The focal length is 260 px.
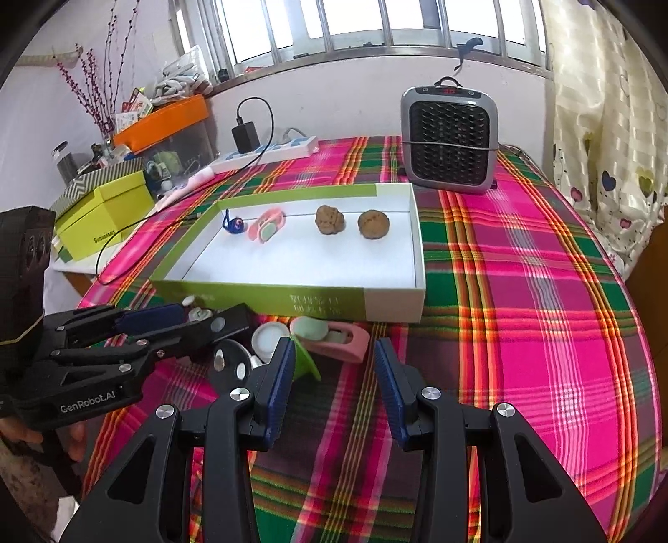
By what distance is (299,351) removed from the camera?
136 millimetres

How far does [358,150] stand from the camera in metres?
0.441

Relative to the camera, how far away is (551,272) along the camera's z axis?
6.75 inches

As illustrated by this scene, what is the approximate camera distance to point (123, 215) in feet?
1.269

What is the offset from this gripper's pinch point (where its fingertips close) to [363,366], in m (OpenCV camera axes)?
(0.018, 0.018, 0.026)

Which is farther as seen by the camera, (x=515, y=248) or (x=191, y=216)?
(x=191, y=216)

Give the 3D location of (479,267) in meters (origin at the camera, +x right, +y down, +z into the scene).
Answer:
(0.125, -0.011, 0.194)

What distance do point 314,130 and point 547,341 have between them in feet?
2.114

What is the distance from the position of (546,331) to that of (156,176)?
0.819 metres

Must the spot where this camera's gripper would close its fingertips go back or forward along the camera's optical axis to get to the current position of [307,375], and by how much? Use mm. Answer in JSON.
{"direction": "forward", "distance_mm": 28}

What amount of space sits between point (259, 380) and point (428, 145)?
28.7 centimetres

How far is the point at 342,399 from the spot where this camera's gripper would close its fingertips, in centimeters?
3.8

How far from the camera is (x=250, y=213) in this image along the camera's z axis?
11.85 inches

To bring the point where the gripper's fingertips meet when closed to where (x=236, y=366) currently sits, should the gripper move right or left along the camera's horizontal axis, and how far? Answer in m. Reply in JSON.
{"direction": "left", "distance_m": 0.061}

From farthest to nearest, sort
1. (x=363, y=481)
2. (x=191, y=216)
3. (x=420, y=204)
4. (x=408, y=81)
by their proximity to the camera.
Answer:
1. (x=408, y=81)
2. (x=191, y=216)
3. (x=420, y=204)
4. (x=363, y=481)

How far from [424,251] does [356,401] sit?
0.143m

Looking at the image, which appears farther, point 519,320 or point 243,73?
point 243,73

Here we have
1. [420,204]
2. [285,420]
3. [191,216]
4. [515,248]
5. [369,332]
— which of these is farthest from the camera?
[191,216]

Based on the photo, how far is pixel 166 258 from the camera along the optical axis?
222 mm

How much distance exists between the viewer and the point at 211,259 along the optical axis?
0.264 meters

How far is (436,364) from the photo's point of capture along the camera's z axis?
0.146 meters

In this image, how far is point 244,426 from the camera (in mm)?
68

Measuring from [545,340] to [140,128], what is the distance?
0.799m

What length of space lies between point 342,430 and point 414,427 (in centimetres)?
7.4

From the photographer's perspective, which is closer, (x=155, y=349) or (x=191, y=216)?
(x=155, y=349)

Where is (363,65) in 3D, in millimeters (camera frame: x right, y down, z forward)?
(72, -488, 432)

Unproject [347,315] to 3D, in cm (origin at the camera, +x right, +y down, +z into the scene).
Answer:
(1.1, 2.4, 17.5)
